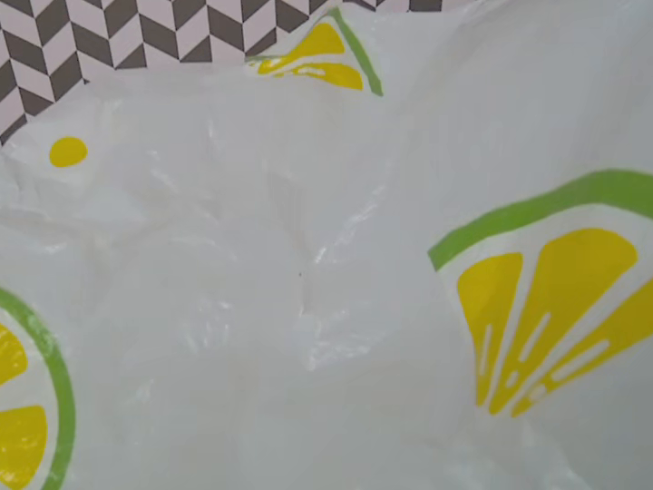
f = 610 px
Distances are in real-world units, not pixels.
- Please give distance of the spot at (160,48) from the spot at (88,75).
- about 5.7 centimetres
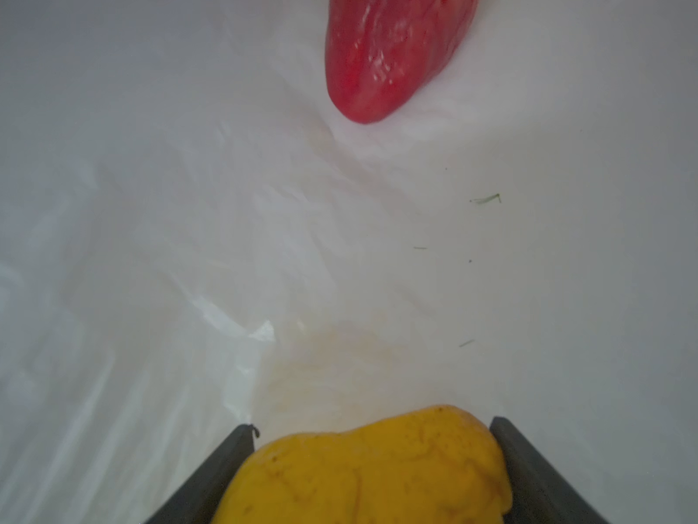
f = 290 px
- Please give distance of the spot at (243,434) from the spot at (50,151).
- about 21.2 centimetres
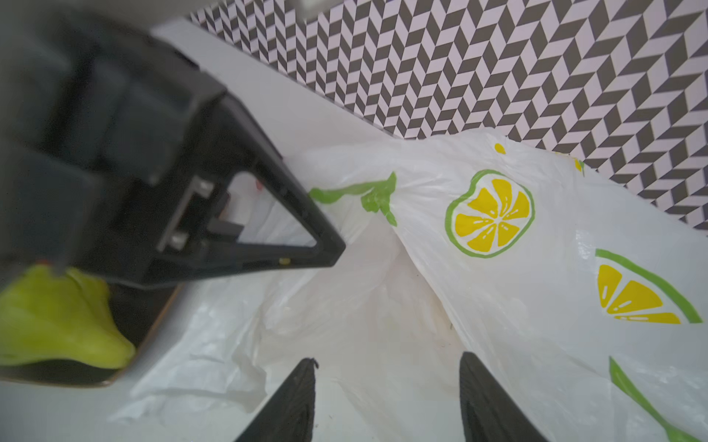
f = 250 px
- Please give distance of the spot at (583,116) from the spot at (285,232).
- about 44.8 centimetres
